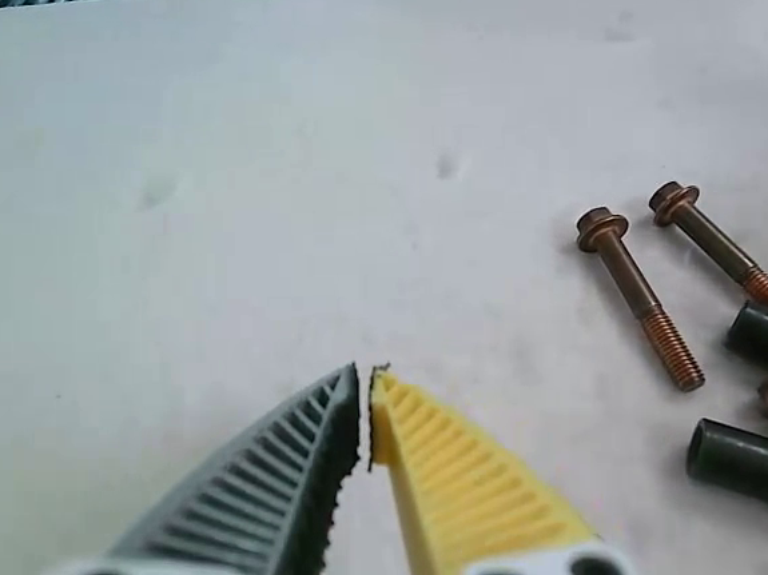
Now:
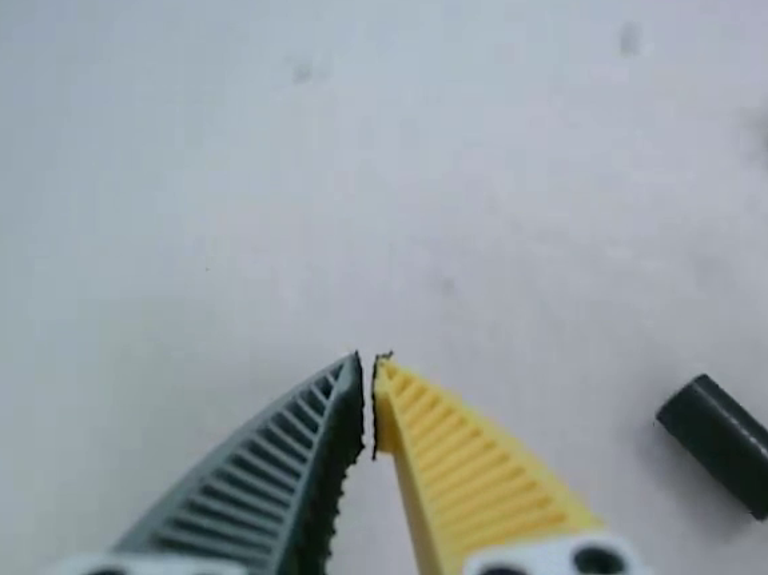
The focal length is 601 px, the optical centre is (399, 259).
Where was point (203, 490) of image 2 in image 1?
on the gripper
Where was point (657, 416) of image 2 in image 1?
hidden
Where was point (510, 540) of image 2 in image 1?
on the gripper
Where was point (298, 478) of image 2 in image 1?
on the gripper
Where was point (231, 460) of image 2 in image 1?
on the gripper
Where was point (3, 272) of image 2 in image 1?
out of view
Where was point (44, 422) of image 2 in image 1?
out of view
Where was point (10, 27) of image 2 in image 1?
out of view
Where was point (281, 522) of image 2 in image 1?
on the gripper
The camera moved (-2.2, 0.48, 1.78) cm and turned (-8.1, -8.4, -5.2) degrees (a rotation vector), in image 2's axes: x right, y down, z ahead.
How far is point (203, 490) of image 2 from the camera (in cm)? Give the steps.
Same point in image 1: it moves with the camera, so can't triangulate
Estimated depth ≈ 9.0 cm
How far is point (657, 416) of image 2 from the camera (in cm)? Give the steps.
Same point in image 1: hidden, so can't triangulate
Estimated depth ≈ 17.5 cm
